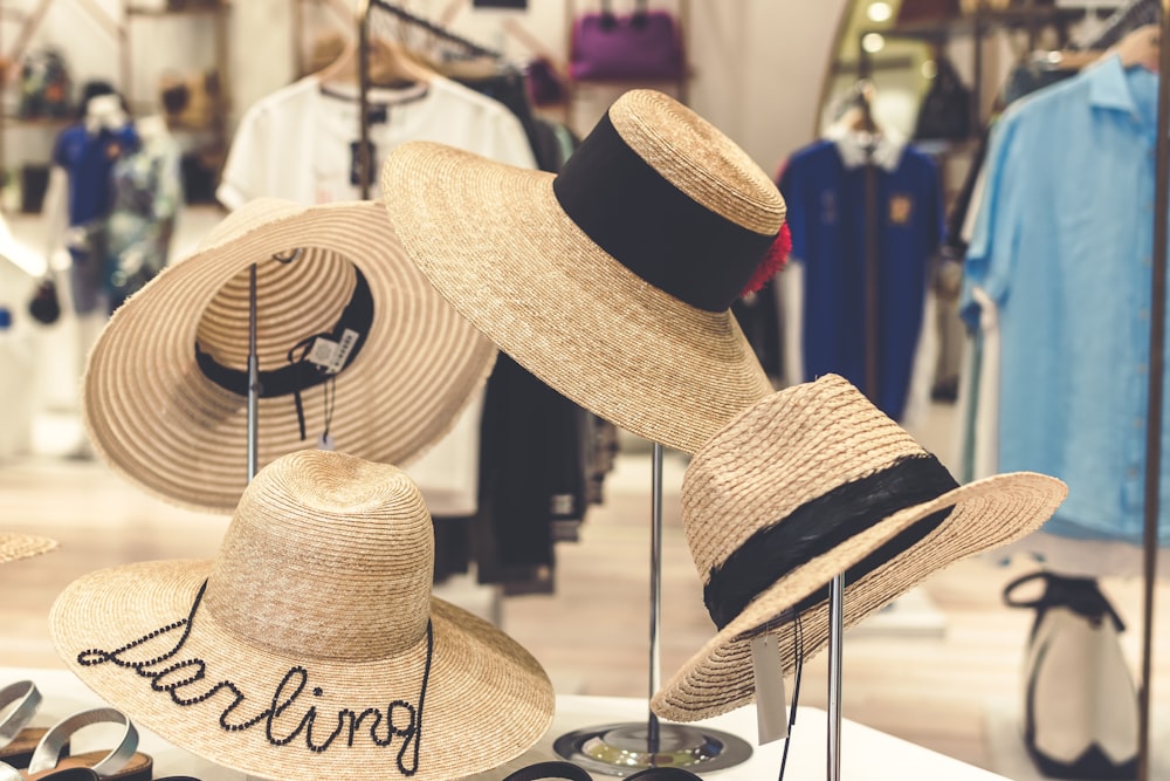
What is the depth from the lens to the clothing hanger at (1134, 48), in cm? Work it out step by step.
Opposite edges: (1101, 59), (1159, 59)
True span parallel to the image plane ≈ 10.6 cm
Span in the image = 1159 - 1101 = 58 px
Focal length ≈ 1260 px
Distance from the camera = focal length × true span / span in the image = 1260 × 10.6 / 58 = 230.3 cm
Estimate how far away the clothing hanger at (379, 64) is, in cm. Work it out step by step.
Opposite edges: (312, 75), (443, 77)
True span parallel to the image plane ≈ 26.1 cm
Span in the image = √((443 - 312)² + (77 - 75)²) = 131 px
Distance from the camera = focal length × true span / span in the image = 1260 × 26.1 / 131 = 251.0 cm
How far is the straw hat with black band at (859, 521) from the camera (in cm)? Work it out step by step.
Opposite edges: (658, 717), (1053, 479)
True span parallel to the image plane ≈ 34.9 cm
Span in the image = √((1053 - 658)² + (717 - 479)²) = 461 px
Distance from the camera = focal length × true span / span in the image = 1260 × 34.9 / 461 = 95.4 cm
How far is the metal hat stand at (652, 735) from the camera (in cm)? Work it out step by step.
Opposite edges: (653, 444), (748, 759)
True span parallel to the image plane ≈ 33.3 cm
Span in the image = √((748 - 653)² + (759 - 444)²) = 329 px
Distance from the camera = focal length × true span / span in the image = 1260 × 33.3 / 329 = 127.5 cm
